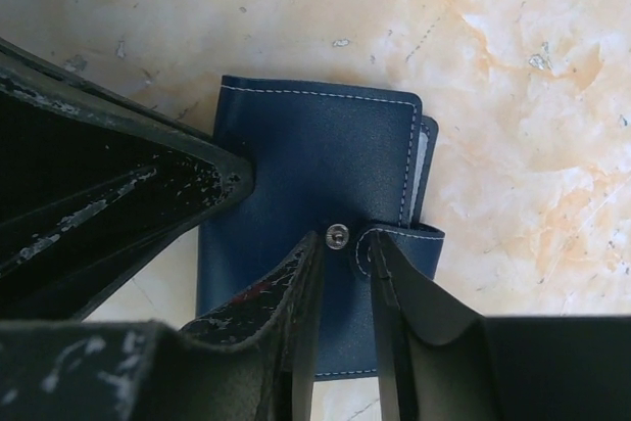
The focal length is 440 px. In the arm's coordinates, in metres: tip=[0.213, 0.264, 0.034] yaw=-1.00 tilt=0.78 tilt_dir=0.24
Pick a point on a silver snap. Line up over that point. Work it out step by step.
Silver snap: pixel (337, 233)
Spot straight below the gripper: (343, 235)
Gap right in the picture ≈ -0.002 m
Gap up in the picture ≈ 0.001 m
Picture right, in the arm's axes = (cos(yaw), sin(yaw)) = (cos(-1.00), sin(-1.00)) = (0.540, -0.841)
Picture up, in the arm's axes = (-sin(yaw), cos(yaw)) = (0.841, 0.540)
Move = gap right * picture right + gap up * picture up = -0.002 * (0.540, -0.841) + 0.001 * (0.841, 0.540) = (0.000, 0.002) m
Target = tip + move = (0.213, 0.264) + (0.000, 0.002) = (0.213, 0.266) m
Length of the move = sqrt(0.000^2 + 0.002^2) = 0.002 m
Lined up already (within 0.02 m)? 0.002 < 0.02, so yes
